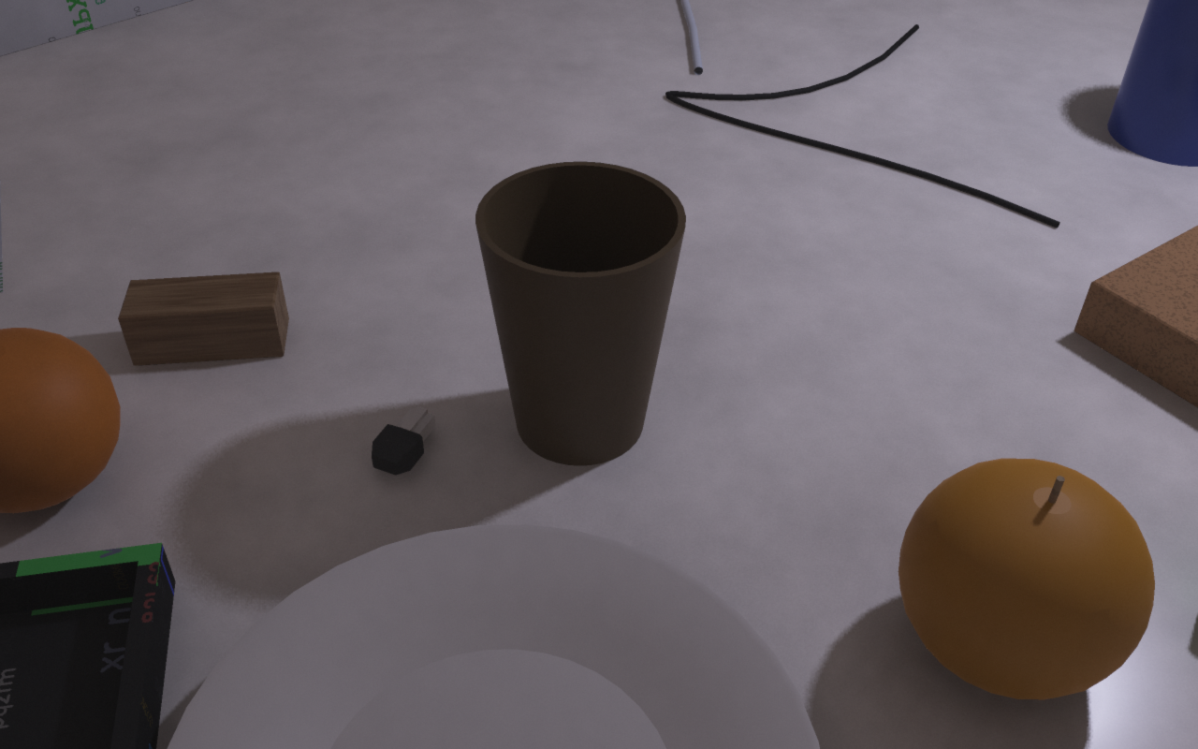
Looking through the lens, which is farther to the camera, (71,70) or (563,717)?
(71,70)

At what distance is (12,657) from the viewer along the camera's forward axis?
40.7 centimetres

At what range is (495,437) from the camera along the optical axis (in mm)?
499

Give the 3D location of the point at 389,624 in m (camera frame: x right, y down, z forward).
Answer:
(-0.075, 0.089, 0.410)

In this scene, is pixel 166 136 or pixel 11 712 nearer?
pixel 11 712

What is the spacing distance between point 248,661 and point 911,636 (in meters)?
0.24

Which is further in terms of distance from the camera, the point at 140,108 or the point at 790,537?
the point at 140,108

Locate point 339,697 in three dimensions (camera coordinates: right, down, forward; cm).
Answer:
(-8.9, 11.0, 39.2)

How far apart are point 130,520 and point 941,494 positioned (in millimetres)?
313

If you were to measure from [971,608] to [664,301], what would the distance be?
15.9 centimetres

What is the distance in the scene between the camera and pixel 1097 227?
632 millimetres

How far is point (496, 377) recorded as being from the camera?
52.9cm

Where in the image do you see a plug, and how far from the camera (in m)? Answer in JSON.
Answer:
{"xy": [402, 442], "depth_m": 0.480}

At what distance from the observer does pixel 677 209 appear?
44.2 centimetres

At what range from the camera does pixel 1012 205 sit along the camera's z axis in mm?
642

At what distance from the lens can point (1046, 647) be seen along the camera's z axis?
0.36 metres

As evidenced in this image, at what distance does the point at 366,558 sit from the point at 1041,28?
0.66 metres

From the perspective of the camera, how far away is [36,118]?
2.322ft
